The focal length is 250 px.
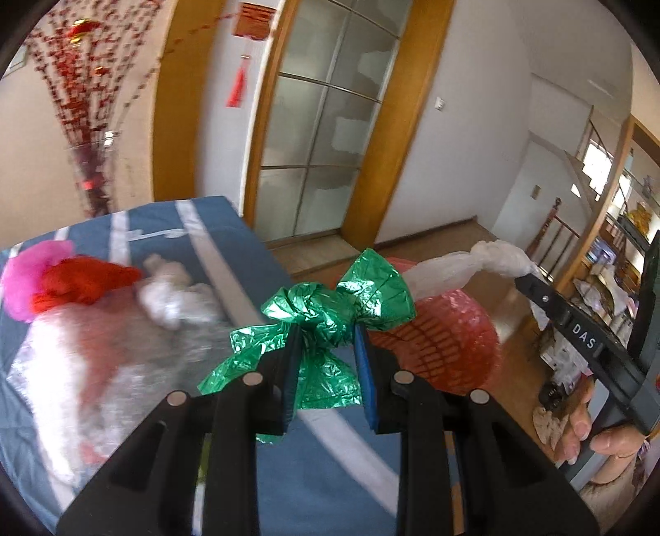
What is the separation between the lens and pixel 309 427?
18.3 cm

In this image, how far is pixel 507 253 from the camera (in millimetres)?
176

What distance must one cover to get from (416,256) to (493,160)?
6.670ft

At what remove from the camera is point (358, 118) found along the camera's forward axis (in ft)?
4.586

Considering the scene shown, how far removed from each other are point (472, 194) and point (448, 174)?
3.403ft

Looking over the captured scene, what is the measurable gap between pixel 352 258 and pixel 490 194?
309.9 cm

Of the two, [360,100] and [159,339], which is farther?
[360,100]

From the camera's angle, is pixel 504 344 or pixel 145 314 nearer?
pixel 145 314

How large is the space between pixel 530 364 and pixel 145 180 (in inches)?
96.43

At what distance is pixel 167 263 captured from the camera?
0.279 m

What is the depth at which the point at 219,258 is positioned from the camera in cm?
32.2

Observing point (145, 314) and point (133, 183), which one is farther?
point (133, 183)

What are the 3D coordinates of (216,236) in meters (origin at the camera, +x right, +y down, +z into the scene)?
(-0.174, -0.049, 0.362)

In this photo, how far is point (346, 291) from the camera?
0.134m

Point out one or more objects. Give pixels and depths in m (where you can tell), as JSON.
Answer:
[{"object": "large clear crinkled bag", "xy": [95, 371]}, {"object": "red basket", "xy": [454, 350], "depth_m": 0.422}, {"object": "red bag", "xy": [78, 284]}, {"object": "knotted green bag", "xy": [330, 313], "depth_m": 0.114}, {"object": "small white wad", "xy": [169, 293], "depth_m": 0.191}, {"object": "table", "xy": [231, 231], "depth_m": 0.381}]

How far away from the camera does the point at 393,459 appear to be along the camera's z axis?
171 millimetres

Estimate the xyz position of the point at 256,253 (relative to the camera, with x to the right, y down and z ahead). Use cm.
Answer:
(-10.5, -2.1, 35.4)

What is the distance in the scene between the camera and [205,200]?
0.440 meters
